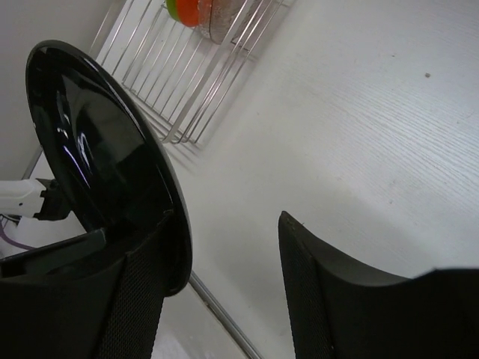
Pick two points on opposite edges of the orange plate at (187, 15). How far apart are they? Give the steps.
True size: about 3.6 cm
Edges: (178, 13), (198, 13)
Apparent size = 198 - 178 = 20 px
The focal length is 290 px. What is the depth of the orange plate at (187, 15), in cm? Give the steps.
Distance from the camera = focal length * true size / apparent size = 290 * 3.6 / 20 = 52.2 cm
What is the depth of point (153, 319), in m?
0.107
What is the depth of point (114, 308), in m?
0.075
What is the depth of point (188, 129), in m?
0.595
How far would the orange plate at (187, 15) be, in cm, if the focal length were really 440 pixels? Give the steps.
Distance from the camera = focal length * true size / apparent size = 440 * 3.6 / 20 = 79.2 cm
